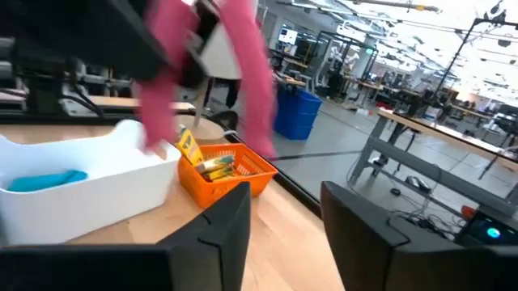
Which side of the yellow packet seen at (186,145) do I put my fingers on to slide it farther from the gripper, right or left, in the camera view? Right
Rotate the picture 90 degrees anticlockwise: which edge, top or bottom, is the white tray seen at (49,215) now closer to? Bottom
